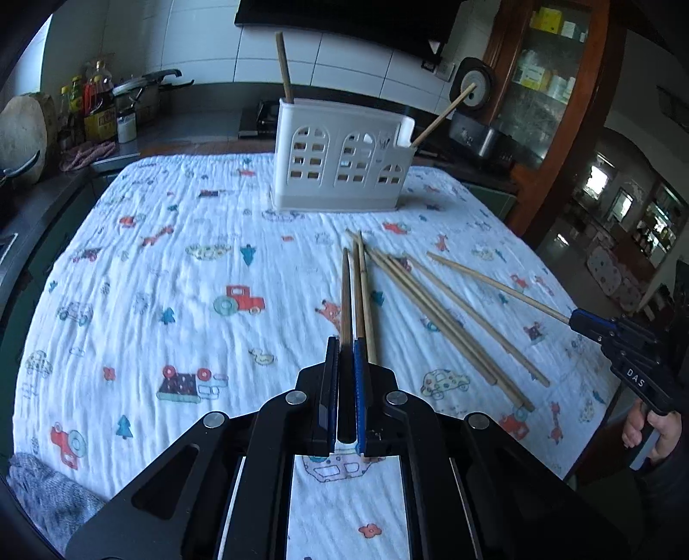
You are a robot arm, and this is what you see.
the depth at the point at (312,390)?
(A) 374 mm (B) 87 mm (C) 42 mm (D) 180 mm
-> (B) 87 mm
Is the point at (153,137) in front of the point at (123,314), as seen from the camera?
(A) Yes (B) No
-> (B) No
How far from the point at (312,390) is the point at (469,256)?
(A) 578 mm (B) 341 mm
-> (B) 341 mm
Distance, the point at (153,137) to the point at (408,109)?
(A) 1113 mm (B) 603 mm
-> (A) 1113 mm
Find the real distance, not the image one, between the point at (215,296) and the point at (123,314).
(A) 52 mm (B) 96 mm
-> (B) 96 mm
